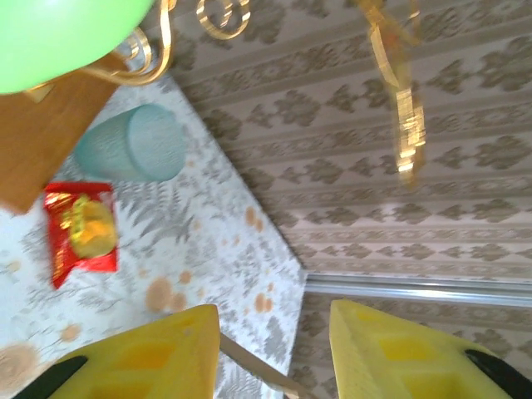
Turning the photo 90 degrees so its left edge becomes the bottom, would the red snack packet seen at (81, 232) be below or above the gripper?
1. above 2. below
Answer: 2
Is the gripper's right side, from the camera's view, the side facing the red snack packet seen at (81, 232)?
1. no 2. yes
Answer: 1
